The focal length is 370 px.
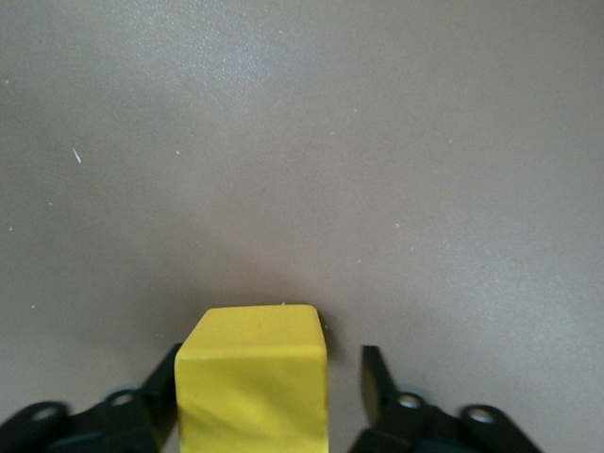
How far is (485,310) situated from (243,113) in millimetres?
140

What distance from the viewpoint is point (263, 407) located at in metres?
0.11

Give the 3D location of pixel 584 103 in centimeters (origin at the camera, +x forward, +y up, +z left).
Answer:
(16.1, 5.6, -12.5)

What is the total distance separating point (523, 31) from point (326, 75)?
3.48 inches

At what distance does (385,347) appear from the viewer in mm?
166

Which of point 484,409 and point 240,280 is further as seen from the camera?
point 240,280

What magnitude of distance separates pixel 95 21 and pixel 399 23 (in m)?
0.13

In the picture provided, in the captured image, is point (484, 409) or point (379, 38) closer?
point (484, 409)

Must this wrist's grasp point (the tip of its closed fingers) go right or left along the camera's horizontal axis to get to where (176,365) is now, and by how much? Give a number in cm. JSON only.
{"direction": "left", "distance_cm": 2.7}

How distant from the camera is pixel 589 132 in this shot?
0.16 metres

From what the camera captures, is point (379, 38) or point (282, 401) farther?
point (379, 38)

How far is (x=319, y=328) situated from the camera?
0.431 ft

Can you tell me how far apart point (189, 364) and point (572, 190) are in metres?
0.18

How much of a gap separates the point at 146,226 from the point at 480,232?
14.7 cm

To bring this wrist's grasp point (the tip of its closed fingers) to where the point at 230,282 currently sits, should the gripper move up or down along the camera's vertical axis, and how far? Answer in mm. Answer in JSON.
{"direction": "up", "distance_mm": 36}

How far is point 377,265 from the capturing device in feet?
0.53

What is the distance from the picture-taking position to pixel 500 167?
0.531 feet

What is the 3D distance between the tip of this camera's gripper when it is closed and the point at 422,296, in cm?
7.0

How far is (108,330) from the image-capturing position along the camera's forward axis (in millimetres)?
159

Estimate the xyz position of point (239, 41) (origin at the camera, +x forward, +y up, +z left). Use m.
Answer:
(0.152, 0.078, 0.027)

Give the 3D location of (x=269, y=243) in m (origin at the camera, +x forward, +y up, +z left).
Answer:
(0.159, -0.007, 0.015)

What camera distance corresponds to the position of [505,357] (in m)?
0.17

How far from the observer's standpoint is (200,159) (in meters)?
0.15

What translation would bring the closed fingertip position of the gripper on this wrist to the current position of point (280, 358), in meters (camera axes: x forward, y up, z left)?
(-0.054, 0.020, -0.004)
